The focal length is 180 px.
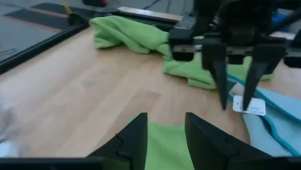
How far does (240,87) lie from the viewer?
1.120 feet

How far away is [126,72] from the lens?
1.360ft

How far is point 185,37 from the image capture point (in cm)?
22.8

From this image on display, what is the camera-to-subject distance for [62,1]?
3.57m

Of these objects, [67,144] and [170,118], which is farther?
[170,118]

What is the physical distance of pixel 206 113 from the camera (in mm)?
319

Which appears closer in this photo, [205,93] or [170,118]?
[170,118]

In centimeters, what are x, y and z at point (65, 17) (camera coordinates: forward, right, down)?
(295.6, -139.9, -110.6)

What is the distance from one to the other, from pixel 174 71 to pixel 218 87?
18.7 centimetres

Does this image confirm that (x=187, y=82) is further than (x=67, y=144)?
Yes

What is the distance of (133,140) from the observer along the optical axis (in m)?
0.07

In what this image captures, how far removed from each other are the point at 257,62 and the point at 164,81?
21.0 centimetres

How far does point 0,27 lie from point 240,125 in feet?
11.46

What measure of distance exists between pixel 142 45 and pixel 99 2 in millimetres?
3358

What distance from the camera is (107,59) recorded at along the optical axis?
0.46 meters

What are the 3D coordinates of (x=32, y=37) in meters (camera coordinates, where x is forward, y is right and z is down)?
(2.424, -1.617, -0.635)

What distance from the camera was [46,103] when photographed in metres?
0.33
